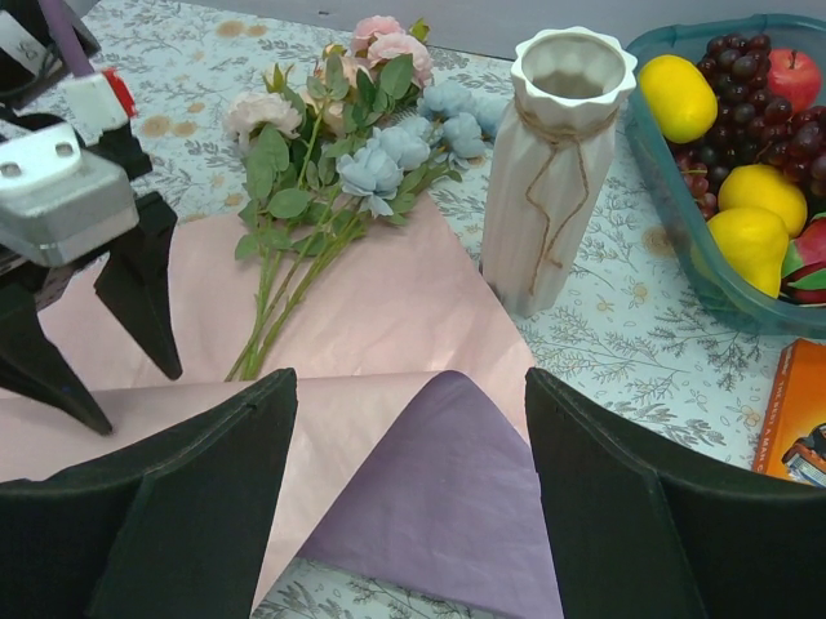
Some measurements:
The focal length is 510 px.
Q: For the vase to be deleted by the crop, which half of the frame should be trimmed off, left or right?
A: Right
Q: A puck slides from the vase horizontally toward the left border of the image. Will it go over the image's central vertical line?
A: Yes
